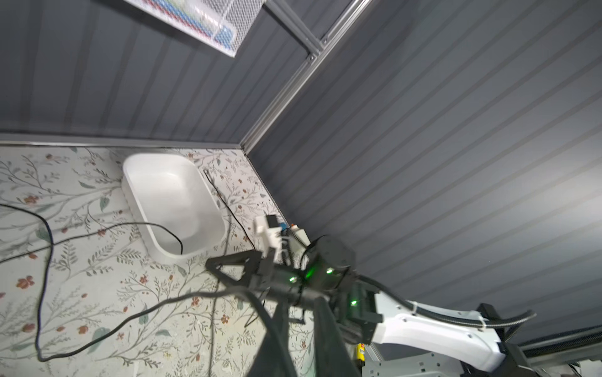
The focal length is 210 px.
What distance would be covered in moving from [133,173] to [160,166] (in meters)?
0.06

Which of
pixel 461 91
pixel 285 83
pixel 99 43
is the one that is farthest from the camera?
pixel 285 83

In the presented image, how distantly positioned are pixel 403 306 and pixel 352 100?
57.0 centimetres

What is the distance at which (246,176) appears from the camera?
2.606 feet

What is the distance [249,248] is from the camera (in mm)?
621

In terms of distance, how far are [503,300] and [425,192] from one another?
1.090 feet

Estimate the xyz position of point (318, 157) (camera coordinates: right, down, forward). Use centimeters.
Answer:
(6.4, -10.6, 77.9)

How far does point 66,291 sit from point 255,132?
2.253 ft

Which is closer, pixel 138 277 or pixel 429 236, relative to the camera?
pixel 138 277

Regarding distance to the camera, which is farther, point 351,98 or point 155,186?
point 351,98

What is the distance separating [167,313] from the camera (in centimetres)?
40.1

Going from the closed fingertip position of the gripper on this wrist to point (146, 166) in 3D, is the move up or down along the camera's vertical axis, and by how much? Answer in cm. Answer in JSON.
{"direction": "up", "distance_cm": 10.0}

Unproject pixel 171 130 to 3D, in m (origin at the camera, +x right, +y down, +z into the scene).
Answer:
(-0.387, -0.162, 0.630)

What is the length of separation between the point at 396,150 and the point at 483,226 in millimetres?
300

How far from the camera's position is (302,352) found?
0.56 m

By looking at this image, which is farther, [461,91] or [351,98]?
[351,98]

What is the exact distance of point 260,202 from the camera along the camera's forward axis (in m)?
0.77

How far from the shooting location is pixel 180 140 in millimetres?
685

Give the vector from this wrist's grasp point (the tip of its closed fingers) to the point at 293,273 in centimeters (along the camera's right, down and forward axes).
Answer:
(-1.1, 7.8, 25.0)

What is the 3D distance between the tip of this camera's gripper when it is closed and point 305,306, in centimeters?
27.1

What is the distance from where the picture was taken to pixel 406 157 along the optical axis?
0.64m

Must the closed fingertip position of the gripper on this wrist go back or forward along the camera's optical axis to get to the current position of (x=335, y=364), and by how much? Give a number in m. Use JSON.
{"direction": "back", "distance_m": 0.033}

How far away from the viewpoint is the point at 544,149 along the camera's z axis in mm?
499

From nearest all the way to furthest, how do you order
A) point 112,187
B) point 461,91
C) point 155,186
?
point 112,187, point 155,186, point 461,91

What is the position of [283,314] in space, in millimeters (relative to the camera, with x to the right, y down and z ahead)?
(-7, 46, 83)

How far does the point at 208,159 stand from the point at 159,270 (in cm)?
36.9

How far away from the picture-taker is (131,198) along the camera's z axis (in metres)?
0.42
